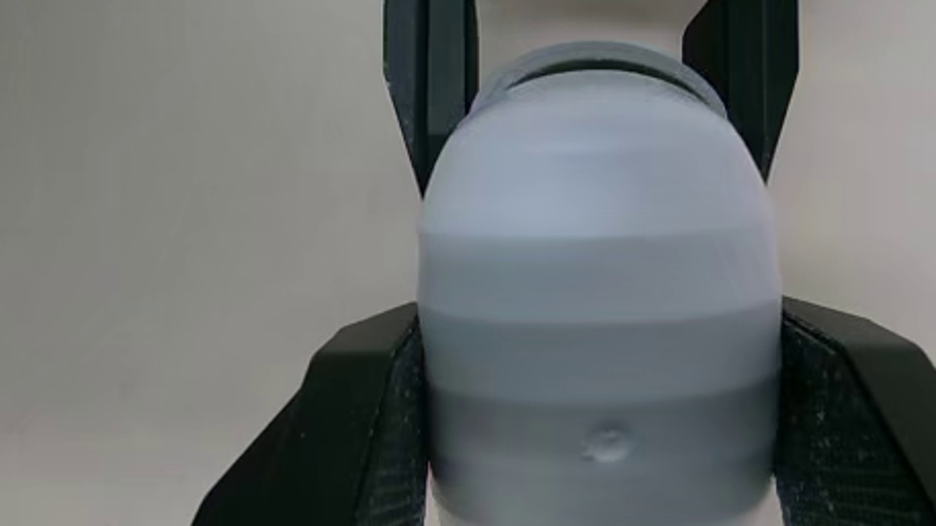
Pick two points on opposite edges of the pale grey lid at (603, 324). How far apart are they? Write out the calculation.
Actual size ≈ 3.9 cm
Endpoints: (420, 324), (781, 324)
Apparent size = 781 - 420 = 361 px
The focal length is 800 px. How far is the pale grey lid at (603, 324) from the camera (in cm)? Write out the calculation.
Depth = focal length * actual size / apparent size = 800 * 3.9 / 361 = 8.6 cm
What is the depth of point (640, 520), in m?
0.083
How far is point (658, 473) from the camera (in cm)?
8.2
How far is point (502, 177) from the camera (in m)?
0.083
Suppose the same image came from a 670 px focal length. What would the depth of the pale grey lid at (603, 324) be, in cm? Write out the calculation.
Depth = focal length * actual size / apparent size = 670 * 3.9 / 361 = 7.2 cm
